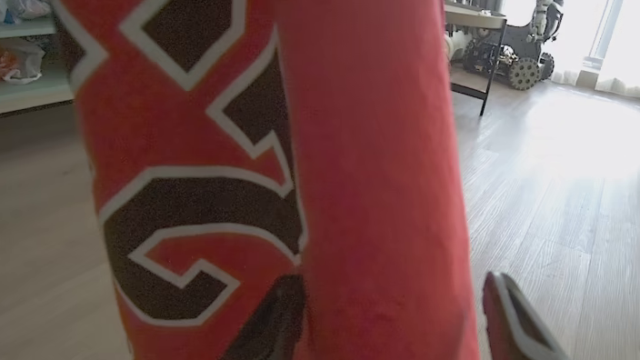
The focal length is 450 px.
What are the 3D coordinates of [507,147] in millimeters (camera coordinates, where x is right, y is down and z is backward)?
(821, -143, -1911)

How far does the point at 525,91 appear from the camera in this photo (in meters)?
3.007

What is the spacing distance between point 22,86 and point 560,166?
1.889 metres

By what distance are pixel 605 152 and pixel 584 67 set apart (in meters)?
1.761

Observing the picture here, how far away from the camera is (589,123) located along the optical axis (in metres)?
2.429

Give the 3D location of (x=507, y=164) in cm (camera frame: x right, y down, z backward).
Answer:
(74.9, -6.5, -173.9)

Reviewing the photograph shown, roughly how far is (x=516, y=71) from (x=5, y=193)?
290.7 cm

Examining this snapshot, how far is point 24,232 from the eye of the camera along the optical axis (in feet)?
3.683

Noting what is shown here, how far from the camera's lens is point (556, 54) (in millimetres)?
3490

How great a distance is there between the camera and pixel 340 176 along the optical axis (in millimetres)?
99

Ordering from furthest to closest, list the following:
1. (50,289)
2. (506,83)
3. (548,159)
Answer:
(506,83), (548,159), (50,289)

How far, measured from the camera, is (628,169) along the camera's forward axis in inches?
70.77

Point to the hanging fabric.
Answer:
(373,159)

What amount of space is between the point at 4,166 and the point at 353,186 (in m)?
1.601

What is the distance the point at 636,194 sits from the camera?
1.559 meters

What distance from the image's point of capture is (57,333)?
83.5cm

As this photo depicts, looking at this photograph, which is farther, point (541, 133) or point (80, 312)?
point (541, 133)

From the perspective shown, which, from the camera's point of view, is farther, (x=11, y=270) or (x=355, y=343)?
(x=11, y=270)
